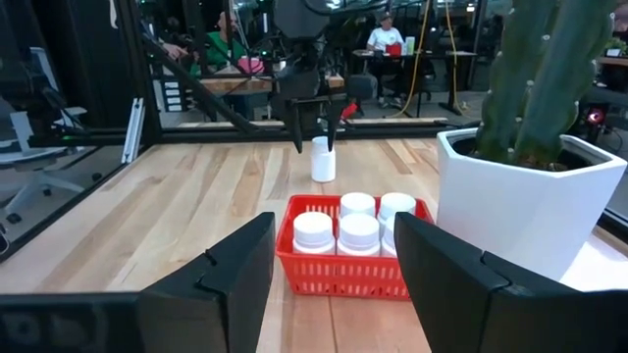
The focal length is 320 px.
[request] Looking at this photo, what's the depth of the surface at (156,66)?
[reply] Close to 69.8 cm.
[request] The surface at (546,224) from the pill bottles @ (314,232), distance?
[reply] Just about 18.4 cm.
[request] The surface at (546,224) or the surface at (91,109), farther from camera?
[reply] It's the surface at (91,109).
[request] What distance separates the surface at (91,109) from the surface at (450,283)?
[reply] It's about 342.2 cm.
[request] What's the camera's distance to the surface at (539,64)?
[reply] 23.0 cm, roughly.
